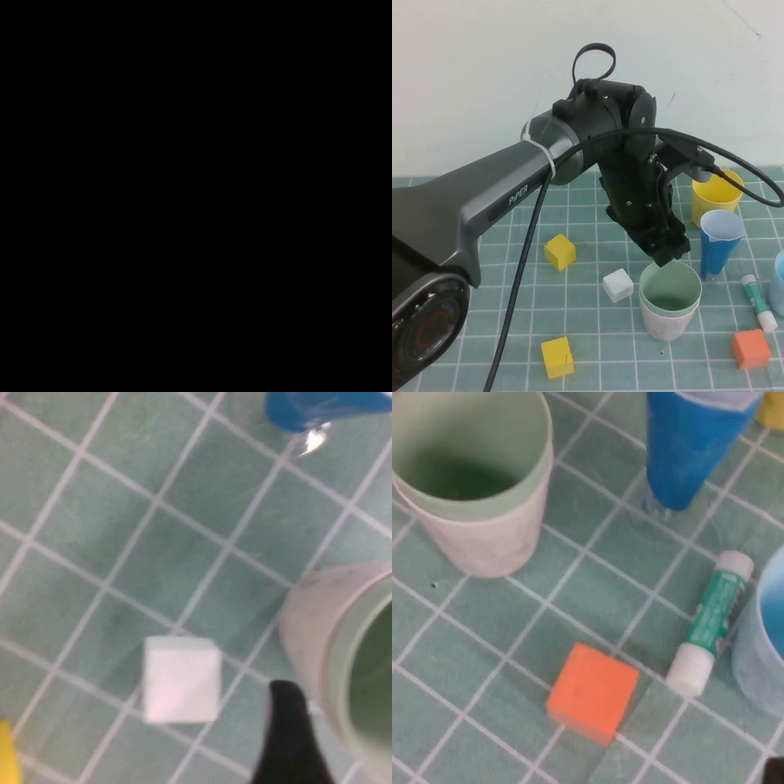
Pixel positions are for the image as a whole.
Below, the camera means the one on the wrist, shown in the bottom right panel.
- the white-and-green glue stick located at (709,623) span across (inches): 0.8
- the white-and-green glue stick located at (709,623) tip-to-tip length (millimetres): 93
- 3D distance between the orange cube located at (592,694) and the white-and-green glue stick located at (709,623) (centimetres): 9.1
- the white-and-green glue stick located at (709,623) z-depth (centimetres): 36.5
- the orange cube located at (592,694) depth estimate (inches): 12.7
